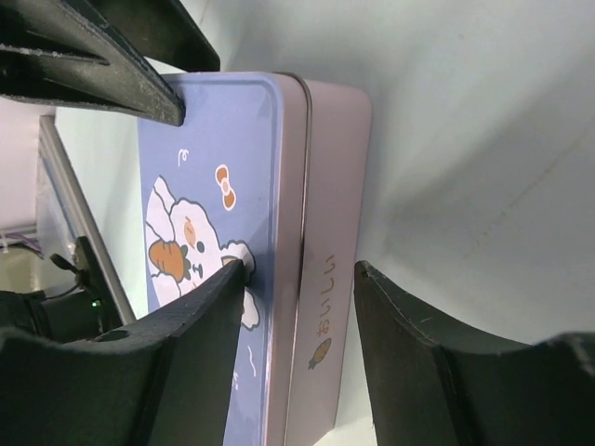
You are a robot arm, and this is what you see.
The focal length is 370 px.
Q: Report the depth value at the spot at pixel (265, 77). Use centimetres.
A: 12.5 centimetres
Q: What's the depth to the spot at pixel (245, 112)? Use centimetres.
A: 13.5 centimetres
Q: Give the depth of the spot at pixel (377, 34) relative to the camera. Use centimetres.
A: 14.8 centimetres
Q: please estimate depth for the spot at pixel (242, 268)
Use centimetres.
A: 14.0 centimetres
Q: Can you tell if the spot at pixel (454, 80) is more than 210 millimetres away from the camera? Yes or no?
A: No
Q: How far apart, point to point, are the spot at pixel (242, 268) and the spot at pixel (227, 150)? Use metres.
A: 0.048 metres
